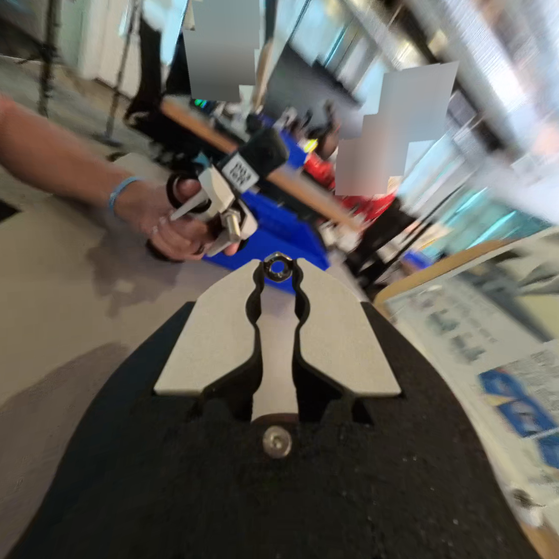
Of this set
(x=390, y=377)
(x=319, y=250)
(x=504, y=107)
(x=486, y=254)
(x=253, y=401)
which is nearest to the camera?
(x=390, y=377)

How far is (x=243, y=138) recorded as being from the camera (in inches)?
25.45

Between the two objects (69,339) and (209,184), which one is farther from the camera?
(69,339)

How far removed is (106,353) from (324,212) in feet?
2.485

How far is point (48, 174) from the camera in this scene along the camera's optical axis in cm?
31.0

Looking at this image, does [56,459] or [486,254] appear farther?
[486,254]

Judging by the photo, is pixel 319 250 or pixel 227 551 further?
pixel 319 250

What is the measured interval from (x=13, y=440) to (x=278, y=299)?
0.364 metres

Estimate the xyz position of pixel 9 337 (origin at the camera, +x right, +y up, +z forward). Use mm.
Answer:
(-221, -47, 192)

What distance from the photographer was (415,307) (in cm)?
35.0

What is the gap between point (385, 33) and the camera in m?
3.371

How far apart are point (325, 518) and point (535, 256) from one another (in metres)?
0.449

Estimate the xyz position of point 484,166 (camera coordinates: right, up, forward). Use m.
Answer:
(4.224, 2.326, 4.823)

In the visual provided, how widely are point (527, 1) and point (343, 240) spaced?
2.662m

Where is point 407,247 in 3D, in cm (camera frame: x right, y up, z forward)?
(67.5, 16.7, 124.1)

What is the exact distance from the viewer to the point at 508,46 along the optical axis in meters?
2.564

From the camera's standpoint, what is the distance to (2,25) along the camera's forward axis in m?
2.477

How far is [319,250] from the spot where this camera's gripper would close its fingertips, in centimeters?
39.3

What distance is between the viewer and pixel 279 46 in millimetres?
3746

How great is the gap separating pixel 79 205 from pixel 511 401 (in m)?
0.594

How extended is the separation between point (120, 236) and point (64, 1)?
4936mm

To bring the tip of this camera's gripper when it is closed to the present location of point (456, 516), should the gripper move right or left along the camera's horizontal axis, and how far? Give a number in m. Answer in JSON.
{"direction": "right", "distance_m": 0.031}

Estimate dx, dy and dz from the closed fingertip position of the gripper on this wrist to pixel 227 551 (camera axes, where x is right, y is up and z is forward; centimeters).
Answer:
(-0.8, -5.2, -10.7)

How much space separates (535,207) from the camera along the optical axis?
4.219 metres

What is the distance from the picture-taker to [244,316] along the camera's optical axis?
8.7 centimetres

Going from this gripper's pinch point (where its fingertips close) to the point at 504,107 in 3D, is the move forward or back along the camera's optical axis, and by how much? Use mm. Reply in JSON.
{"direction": "forward", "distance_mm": 2818}

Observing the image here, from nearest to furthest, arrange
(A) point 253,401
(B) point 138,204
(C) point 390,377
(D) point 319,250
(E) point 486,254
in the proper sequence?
(C) point 390,377 → (A) point 253,401 → (B) point 138,204 → (E) point 486,254 → (D) point 319,250
